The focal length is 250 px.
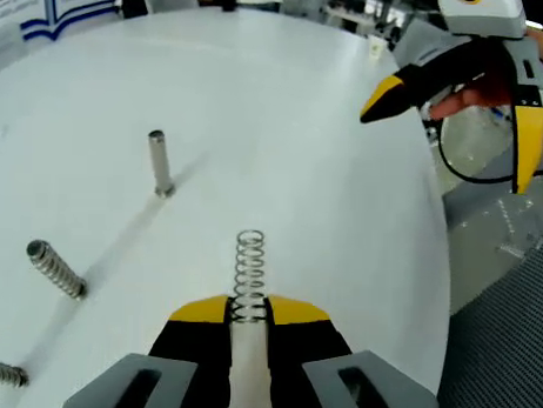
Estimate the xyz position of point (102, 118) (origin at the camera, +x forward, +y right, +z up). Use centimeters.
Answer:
(24.2, -20.6, 10.2)

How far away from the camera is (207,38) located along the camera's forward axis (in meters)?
0.544

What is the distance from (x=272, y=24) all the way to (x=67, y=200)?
1038 mm

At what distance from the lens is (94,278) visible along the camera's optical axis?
131 millimetres

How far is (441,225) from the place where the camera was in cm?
22.9

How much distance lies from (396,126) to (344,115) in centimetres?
10.1

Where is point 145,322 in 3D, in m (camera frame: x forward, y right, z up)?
(0.124, -0.073, -0.074)

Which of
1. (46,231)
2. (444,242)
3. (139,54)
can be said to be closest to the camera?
(46,231)

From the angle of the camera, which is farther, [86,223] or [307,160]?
[307,160]

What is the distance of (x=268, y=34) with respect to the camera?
0.669 meters

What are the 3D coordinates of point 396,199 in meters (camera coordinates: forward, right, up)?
(0.240, 0.132, 0.002)

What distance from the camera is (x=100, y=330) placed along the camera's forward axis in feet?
0.365

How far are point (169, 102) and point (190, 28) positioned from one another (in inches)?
22.01

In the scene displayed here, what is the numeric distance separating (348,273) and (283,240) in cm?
5.5

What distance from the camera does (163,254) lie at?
6.18 inches

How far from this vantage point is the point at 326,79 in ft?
1.447

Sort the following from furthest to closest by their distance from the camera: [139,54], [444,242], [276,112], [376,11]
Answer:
[376,11]
[139,54]
[276,112]
[444,242]

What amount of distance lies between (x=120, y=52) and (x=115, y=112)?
320 millimetres

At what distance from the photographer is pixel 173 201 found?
187mm

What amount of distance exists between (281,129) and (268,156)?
5.6 cm

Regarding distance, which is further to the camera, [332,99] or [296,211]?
[332,99]

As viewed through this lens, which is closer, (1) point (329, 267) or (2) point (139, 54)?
(1) point (329, 267)

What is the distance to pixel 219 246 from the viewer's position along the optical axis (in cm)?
17.1
